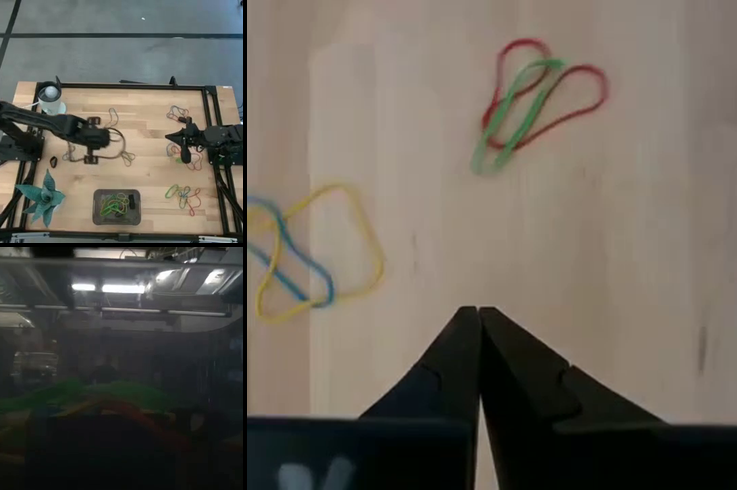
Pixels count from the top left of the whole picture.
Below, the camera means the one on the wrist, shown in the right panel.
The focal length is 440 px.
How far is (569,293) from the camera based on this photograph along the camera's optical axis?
269mm

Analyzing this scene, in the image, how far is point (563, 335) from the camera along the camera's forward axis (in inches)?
10.55

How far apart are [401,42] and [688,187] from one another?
0.196 metres

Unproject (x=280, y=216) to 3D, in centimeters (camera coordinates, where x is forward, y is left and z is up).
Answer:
(28.4, 14.5, 2.0)

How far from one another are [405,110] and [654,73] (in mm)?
149

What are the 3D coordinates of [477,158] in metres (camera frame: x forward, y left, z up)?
(0.276, 0.010, 0.054)

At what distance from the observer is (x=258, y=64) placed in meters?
0.290

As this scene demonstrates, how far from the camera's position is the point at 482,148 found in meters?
0.276

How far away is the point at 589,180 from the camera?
0.887 ft

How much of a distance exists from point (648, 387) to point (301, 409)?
0.712 feet

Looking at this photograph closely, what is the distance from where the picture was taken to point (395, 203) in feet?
0.915

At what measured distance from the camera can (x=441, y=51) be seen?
11.03 inches

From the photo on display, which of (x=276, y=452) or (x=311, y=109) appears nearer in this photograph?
(x=276, y=452)

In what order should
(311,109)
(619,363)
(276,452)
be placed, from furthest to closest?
(311,109) > (619,363) > (276,452)

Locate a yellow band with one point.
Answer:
[277, 252]

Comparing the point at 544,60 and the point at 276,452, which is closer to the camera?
the point at 276,452

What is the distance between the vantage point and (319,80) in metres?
0.286

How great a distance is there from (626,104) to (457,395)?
0.246 m
